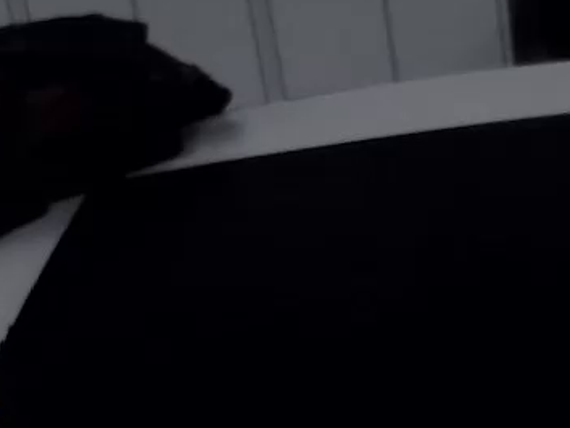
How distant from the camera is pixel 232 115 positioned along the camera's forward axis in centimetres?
108.0

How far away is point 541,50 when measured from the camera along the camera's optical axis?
3.896 metres

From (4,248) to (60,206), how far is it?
0.300 feet

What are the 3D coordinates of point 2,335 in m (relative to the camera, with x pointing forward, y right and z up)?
(0.642, -0.218, -0.090)

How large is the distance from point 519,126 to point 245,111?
14.33 inches

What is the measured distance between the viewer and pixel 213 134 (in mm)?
1017

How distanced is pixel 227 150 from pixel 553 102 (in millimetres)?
352

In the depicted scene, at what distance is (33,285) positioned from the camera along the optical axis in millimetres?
698

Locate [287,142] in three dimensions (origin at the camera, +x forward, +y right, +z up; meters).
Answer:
(0.932, 0.002, 0.075)

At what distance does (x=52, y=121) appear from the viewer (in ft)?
2.770

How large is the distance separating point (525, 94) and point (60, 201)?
0.517 meters

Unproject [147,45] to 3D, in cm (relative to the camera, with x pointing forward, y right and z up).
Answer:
(97.2, -15.6, 19.1)

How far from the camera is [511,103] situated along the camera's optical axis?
0.928m

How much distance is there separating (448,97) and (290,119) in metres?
0.180

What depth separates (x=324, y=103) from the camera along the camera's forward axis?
1.046 m

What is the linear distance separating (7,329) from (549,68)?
71.7 centimetres

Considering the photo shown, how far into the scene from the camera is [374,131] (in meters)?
0.911

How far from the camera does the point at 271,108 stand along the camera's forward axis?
1068mm
